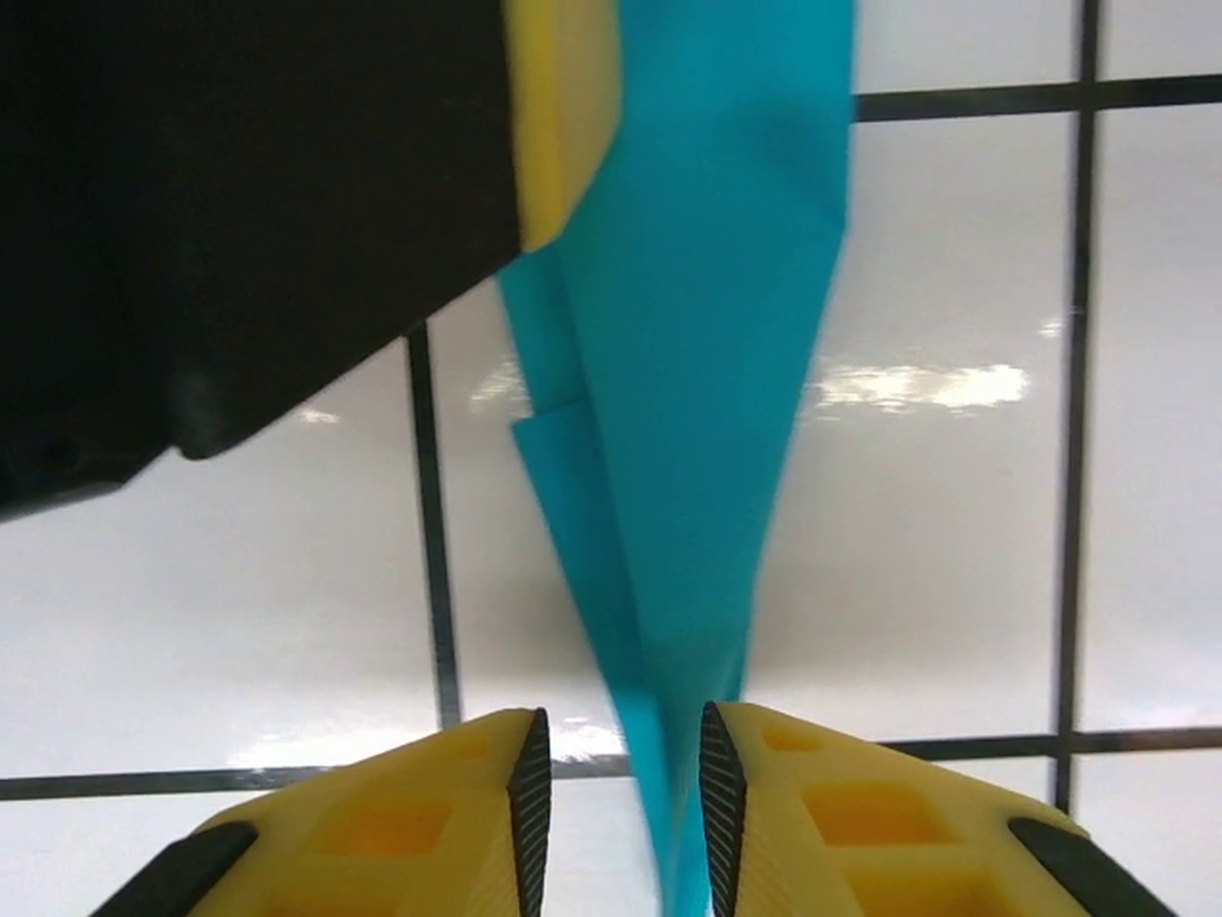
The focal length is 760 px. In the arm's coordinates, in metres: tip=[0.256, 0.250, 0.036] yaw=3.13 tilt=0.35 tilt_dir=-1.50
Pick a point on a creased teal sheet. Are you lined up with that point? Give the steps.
Creased teal sheet: at (663, 323)
Spot straight below the gripper: (630, 664)
Error right in the picture ~ 0.005 m
Error up in the picture ~ 0.053 m
Picture right, in the arm's axes = (cos(yaw), sin(yaw)) = (cos(3.13), sin(3.13)) = (-1.000, 0.012)
Picture up, in the arm's axes = (-sin(yaw), cos(yaw)) = (-0.012, -1.000)
Move = error right * picture right + error up * picture up = 0.005 * (-1.000, 0.012) + 0.053 * (-0.012, -1.000) = (-0.006, -0.053) m
Target = tip + move = (0.256, 0.250) + (-0.006, -0.053) = (0.250, 0.197) m
Distance to move = sqrt((-0.006)**2 + (-0.053)**2) = 0.053 m
Lined up (within 0.02 m)? 0.053 >= 0.02, so no
